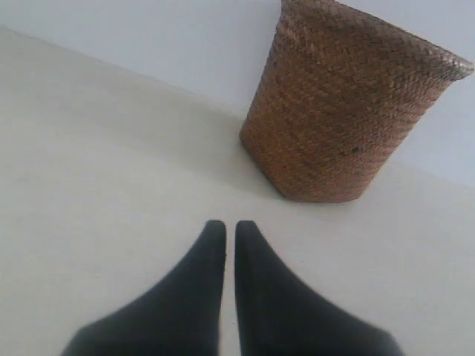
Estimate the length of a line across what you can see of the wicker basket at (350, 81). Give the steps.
True size ≈ 24.9 cm
Edge pixels: (301, 200), (384, 21)
Size in the image = √((384 - 301)² + (200 - 21)²) = 197 px
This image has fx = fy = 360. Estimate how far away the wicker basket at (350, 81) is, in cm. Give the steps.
Distance from the camera = focal length × true size / size in the image = 360 × 24.9 / 197 = 45.5 cm
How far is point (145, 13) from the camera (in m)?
0.602
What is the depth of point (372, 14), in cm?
60.1
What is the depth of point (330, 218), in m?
0.511
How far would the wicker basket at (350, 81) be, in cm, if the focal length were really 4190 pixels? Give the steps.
Distance from the camera = focal length × true size / size in the image = 4190 × 24.9 / 197 = 529.6 cm
